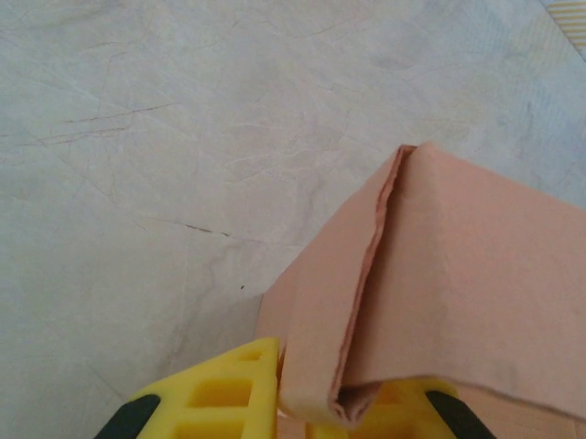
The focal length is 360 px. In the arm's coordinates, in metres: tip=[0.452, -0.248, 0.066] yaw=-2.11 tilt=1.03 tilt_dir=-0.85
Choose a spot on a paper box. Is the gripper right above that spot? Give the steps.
Paper box: pixel (458, 275)
Spot straight below the gripper: (290, 356)
Offset right in the picture ≈ -0.006 m, after correcting for the viewing angle (in raw pixels, the point is right of the landing spot)
Offset up in the picture ≈ 0.001 m
Picture right, in the arm's axes = (cos(yaw), sin(yaw)) = (cos(-2.11), sin(-2.11)) = (-0.513, -0.858)
Picture up, in the arm's axes = (-sin(yaw), cos(yaw)) = (0.858, -0.513)
Move = offset right * picture right + offset up * picture up = -0.006 * (-0.513, -0.858) + 0.001 * (0.858, -0.513) = (0.004, 0.005) m
New position = tip + move = (0.452, -0.248) + (0.004, 0.005) = (0.456, -0.243) m
Length of the move = sqrt(0.004^2 + 0.005^2) = 0.006 m
Lined up (within 0.02 m)? 0.006 < 0.02, so yes
